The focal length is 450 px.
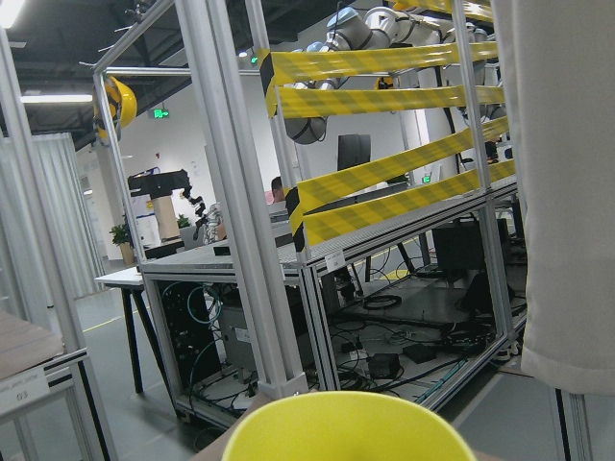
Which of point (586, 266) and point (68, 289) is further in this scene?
point (68, 289)

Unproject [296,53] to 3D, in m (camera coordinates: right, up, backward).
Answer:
(-0.033, 0.530, -1.319)

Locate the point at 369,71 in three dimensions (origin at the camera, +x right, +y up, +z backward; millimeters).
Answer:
(215, 560, -1550)

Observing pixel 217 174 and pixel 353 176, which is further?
pixel 353 176

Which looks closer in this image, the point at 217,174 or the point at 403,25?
the point at 217,174

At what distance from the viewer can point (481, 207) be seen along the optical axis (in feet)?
6.609

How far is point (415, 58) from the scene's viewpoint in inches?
68.96

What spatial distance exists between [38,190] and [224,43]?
0.623 meters

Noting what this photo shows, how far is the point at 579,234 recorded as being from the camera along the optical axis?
73.3cm

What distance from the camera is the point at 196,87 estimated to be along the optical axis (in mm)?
377

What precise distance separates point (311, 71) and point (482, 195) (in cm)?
101.4

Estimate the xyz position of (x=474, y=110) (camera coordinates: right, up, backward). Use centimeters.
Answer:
(73.0, 53.3, -195.4)

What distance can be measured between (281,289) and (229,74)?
0.190 m

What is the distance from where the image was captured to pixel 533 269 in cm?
78.9

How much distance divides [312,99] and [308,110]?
0.043 metres

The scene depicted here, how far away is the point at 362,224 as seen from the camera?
4.853 ft

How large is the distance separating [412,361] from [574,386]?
4.297ft

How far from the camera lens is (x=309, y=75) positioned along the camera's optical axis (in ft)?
4.440

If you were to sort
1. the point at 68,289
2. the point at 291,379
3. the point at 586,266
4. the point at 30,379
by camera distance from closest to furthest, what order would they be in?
the point at 291,379, the point at 586,266, the point at 30,379, the point at 68,289

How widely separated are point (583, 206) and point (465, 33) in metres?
1.488

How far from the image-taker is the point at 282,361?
0.398 metres

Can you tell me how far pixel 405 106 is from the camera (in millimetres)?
1686

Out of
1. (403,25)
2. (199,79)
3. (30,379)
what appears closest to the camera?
(199,79)
